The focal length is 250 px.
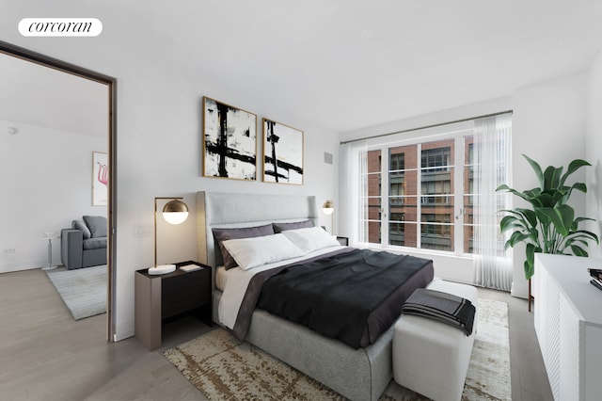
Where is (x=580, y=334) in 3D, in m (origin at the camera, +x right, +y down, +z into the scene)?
(1.18, 0.57, 1.07)

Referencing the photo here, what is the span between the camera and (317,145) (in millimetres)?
4871

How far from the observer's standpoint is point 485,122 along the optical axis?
3764 millimetres

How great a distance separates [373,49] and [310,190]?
8.54 feet

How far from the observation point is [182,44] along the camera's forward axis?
245 centimetres

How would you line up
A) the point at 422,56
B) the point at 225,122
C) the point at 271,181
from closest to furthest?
1. the point at 422,56
2. the point at 225,122
3. the point at 271,181

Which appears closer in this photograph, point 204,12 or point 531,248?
point 204,12

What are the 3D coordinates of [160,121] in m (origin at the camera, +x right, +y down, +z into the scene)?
(-1.48, -0.82, 2.65)

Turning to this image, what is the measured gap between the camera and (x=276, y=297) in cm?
209

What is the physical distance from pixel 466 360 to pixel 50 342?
3.44m

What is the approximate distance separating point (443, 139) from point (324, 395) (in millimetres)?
4239

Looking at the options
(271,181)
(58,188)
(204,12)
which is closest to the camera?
(204,12)

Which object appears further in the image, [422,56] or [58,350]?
[422,56]

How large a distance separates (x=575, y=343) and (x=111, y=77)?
145 inches

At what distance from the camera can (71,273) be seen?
4363mm

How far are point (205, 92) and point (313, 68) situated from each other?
133cm

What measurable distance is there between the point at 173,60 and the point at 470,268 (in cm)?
491

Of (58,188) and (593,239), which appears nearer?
(593,239)

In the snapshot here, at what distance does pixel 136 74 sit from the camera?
2.49m

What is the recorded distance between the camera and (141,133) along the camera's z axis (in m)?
2.51

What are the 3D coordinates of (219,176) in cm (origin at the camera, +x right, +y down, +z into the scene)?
(-102, -30, 319)

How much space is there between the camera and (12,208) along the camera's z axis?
15.1 ft

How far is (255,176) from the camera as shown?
3643 millimetres
